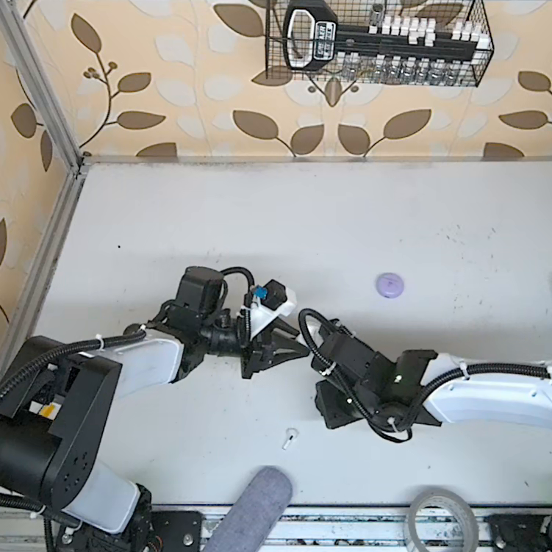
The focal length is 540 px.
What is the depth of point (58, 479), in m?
0.439
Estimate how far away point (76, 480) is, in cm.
46.9
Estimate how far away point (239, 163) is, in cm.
122.7
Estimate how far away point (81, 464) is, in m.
0.472
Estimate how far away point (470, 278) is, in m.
1.031
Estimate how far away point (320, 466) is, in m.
0.823
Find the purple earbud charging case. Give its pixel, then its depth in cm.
(389, 285), 100.3 cm
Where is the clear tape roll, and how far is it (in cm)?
(442, 528), 76.6 cm
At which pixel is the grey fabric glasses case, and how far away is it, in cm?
(241, 532), 72.9 cm
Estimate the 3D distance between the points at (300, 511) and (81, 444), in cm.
44.0
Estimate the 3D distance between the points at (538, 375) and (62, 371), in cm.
45.4
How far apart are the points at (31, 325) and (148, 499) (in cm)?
46.6
